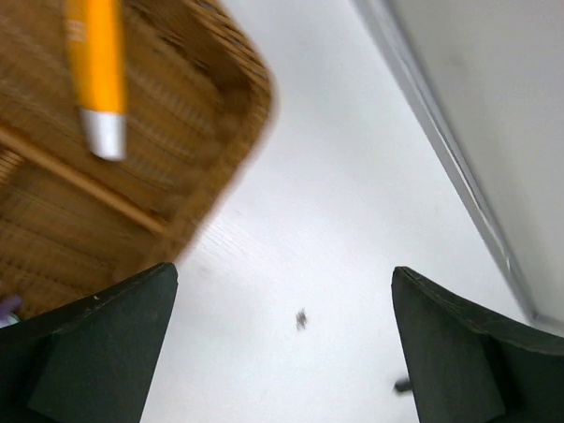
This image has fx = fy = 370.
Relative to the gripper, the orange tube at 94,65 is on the left.
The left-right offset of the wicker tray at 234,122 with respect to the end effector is 37 mm left.
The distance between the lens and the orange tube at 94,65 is 206 mm.
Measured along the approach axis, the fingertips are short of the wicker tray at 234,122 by 135 mm.
